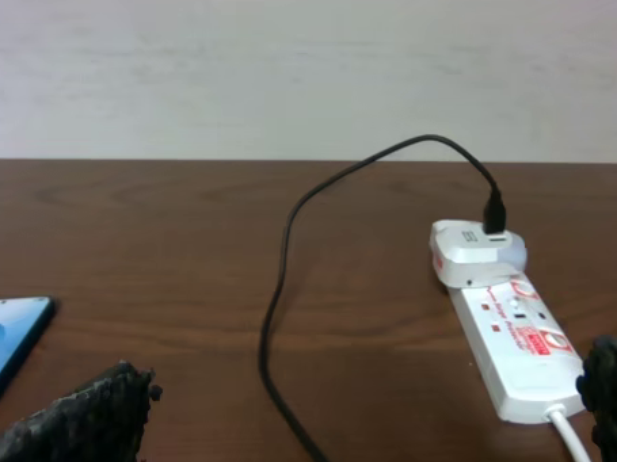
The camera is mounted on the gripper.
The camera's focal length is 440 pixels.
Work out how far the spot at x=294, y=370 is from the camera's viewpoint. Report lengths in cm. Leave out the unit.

30.2

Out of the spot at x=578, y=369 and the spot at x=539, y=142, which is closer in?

spot at x=578, y=369

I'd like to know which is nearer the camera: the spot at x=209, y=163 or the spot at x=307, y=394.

spot at x=307, y=394

